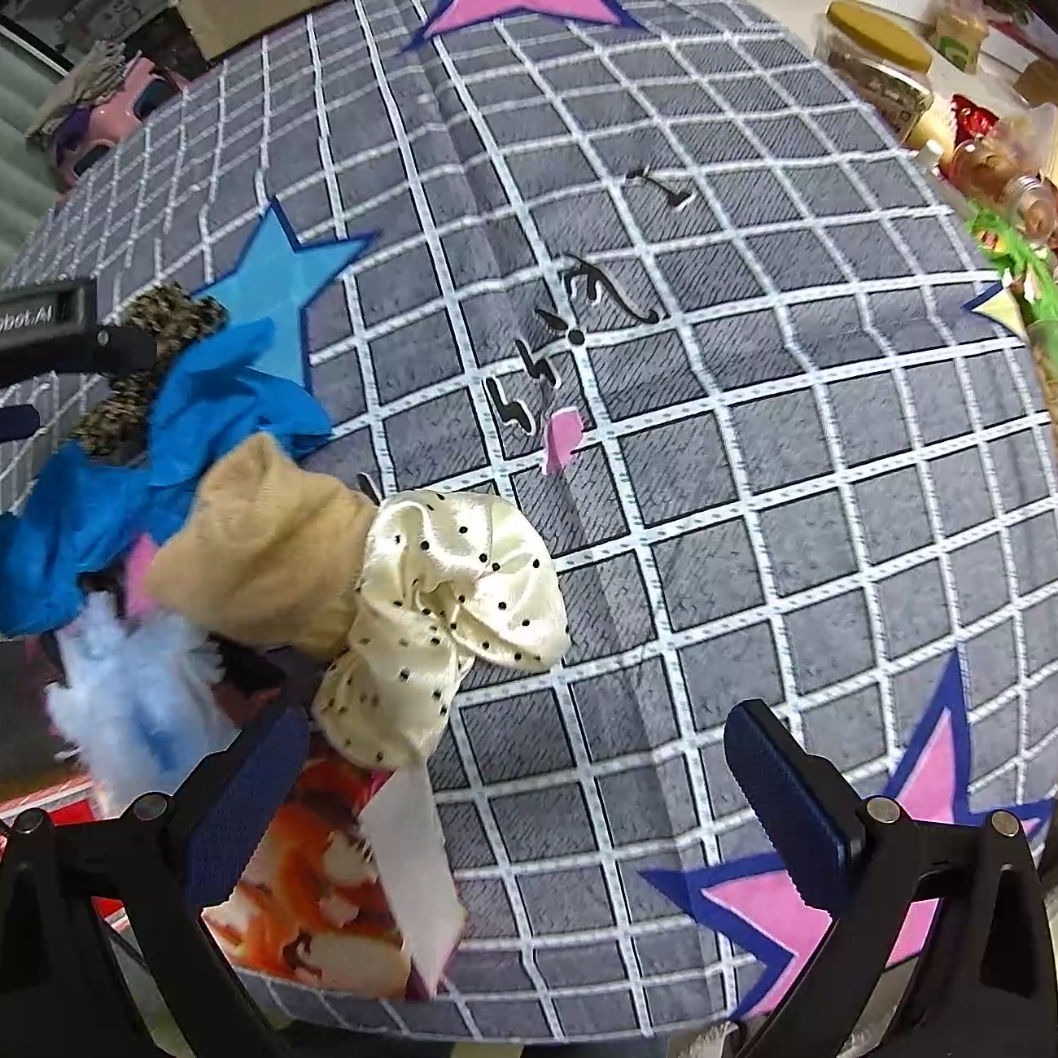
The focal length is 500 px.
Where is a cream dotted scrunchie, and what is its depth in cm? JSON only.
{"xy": [456, 578], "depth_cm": 14.0}
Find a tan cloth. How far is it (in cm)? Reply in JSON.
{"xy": [262, 567], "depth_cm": 13.0}
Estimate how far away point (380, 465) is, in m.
0.192
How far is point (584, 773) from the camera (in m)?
0.177
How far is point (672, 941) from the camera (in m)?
0.162
